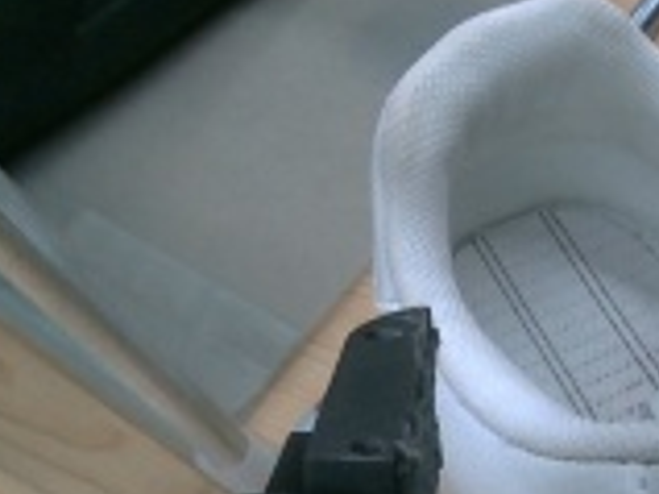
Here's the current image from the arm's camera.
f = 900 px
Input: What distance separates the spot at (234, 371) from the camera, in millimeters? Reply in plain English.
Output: The spot at (234, 371) appears at a camera distance of 254 mm.
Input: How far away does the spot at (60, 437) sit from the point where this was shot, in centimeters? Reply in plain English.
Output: In camera coordinates, the spot at (60, 437) has a depth of 26.6 cm.
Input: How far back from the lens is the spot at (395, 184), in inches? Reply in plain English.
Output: The distance between the lens and the spot at (395, 184) is 6.3 in.
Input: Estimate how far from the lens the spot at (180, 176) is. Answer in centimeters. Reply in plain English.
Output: In camera coordinates, the spot at (180, 176) has a depth of 30.5 cm.
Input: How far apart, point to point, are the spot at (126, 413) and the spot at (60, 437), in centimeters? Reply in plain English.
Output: A string stretched from the spot at (126, 413) to the spot at (60, 437) would measure 2.0 cm.
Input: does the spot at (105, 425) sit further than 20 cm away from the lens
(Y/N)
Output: Y.
